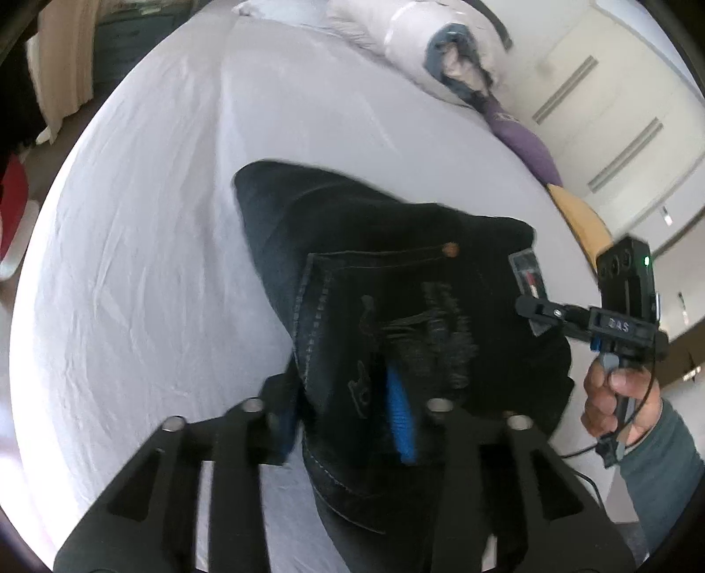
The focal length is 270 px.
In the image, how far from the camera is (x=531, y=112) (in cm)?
167.9

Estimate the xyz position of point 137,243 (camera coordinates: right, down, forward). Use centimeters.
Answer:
(-16.6, -3.4, 16.0)

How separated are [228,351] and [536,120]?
2784mm

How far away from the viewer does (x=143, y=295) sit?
5.97 inches

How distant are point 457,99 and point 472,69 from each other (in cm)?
11.6

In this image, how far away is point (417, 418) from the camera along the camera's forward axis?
0.241ft

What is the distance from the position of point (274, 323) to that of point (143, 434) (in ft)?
0.421

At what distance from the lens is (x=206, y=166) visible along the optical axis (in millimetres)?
217

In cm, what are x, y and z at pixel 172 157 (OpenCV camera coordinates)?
(-17.8, -12.9, 20.3)

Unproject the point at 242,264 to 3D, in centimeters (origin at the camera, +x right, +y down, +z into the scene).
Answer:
(-8.6, -1.7, 20.0)

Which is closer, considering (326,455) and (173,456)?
(173,456)

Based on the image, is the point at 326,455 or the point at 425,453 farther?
the point at 326,455

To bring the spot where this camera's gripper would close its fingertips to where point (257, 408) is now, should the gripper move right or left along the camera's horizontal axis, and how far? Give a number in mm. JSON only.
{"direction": "left", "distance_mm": 31}

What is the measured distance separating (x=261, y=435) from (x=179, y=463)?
2.9 cm

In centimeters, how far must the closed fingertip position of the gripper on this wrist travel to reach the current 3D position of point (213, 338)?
10.3

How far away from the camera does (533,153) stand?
74.9 centimetres

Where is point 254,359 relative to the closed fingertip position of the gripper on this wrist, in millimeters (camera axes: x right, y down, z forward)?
(-67, 16, 46)

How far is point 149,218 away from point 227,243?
0.074 m

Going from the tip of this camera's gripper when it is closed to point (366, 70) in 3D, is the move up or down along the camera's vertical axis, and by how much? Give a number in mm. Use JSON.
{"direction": "up", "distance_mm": 551}

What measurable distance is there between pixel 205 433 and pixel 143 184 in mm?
224

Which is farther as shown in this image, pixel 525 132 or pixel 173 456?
pixel 525 132

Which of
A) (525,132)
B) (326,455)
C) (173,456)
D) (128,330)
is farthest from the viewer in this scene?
(525,132)

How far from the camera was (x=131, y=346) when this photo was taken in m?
0.134

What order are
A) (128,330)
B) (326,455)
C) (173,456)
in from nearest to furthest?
(173,456), (326,455), (128,330)

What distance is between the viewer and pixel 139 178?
175 mm

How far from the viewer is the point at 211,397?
5.95 inches

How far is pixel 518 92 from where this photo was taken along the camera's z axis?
5.483ft
